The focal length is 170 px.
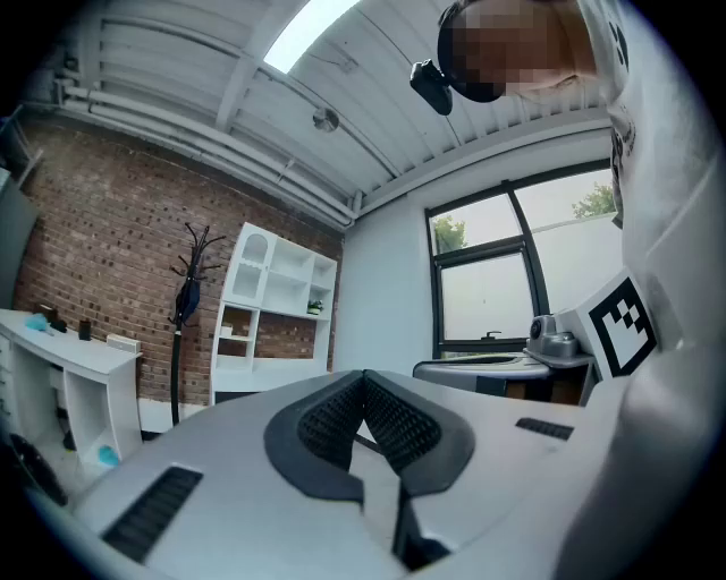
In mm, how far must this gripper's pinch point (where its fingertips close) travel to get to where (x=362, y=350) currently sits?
1732

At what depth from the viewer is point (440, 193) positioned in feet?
5.57

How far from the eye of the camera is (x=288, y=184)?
159.0cm

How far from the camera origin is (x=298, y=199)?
1.83m

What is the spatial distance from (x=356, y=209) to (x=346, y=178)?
1.359 ft

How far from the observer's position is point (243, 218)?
148.9cm

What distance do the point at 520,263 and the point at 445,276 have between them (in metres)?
0.72

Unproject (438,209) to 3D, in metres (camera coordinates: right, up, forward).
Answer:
(0.908, 0.927, 1.864)

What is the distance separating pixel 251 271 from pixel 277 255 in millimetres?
445

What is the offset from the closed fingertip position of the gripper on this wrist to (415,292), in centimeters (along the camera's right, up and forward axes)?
(47.5, -0.7, 141.3)

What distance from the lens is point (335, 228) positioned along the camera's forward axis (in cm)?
240.7

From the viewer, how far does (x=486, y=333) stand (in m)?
1.28

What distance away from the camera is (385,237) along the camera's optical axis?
1.96 metres

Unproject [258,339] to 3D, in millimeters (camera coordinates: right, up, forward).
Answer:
(-990, -505, 1453)

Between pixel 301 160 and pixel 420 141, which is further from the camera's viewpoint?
pixel 301 160

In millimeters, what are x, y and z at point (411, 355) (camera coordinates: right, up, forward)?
(416, -591, 1385)

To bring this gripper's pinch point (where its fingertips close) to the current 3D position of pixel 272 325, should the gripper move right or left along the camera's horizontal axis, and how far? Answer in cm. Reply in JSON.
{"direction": "left", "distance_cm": 90.2}

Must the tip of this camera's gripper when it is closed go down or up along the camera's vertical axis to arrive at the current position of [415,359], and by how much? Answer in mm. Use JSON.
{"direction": "down", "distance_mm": 566}

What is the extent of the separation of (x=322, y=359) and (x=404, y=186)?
209.6 centimetres

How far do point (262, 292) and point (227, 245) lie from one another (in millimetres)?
648

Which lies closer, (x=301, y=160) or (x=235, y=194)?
(x=235, y=194)

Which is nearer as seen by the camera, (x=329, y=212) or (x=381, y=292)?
(x=381, y=292)

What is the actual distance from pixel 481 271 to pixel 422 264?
571mm

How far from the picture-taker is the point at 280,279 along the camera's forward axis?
1536 millimetres

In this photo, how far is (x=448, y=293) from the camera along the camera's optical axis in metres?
1.60
